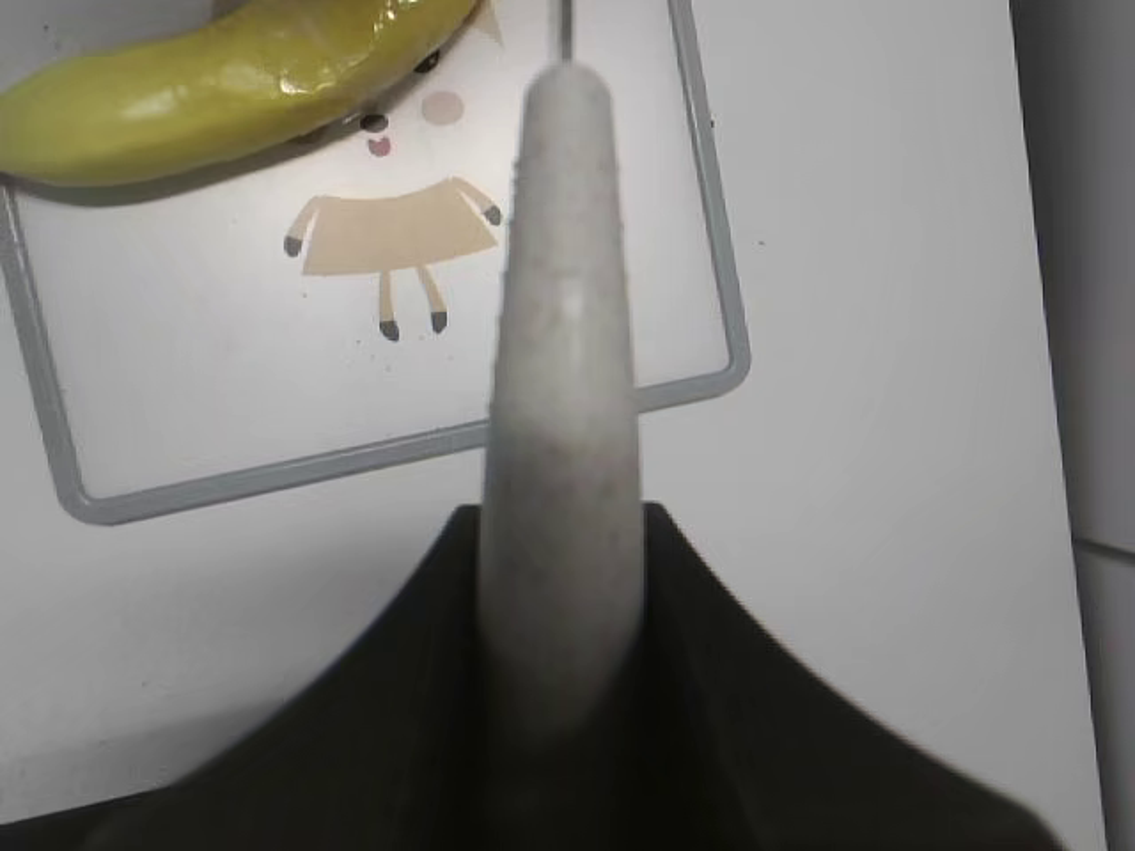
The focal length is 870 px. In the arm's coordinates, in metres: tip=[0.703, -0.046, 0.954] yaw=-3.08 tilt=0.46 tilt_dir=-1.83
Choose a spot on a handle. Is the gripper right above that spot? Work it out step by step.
Handle: pixel (559, 408)
Spot straight below the gripper: (562, 575)
Gap right in the picture ≈ -0.006 m
Gap up in the picture ≈ 0.023 m
Picture right, in the arm's axes = (cos(yaw), sin(yaw)) = (cos(-3.08), sin(-3.08)) = (-0.998, -0.062)
Picture up, in the arm's axes = (-sin(yaw), cos(yaw)) = (0.062, -0.998)
Move = gap right × picture right + gap up × picture up = -0.006 × (-0.998, -0.062) + 0.023 × (0.062, -0.998) = (0.007, -0.023) m
New position = tip + move = (0.703, -0.046) + (0.007, -0.023) = (0.710, -0.069) m
Length of the move = √(0.007² + (-0.023)²) = 0.024 m
Lined up (within 0.02 m)? 0.024 ≥ 0.02, so no
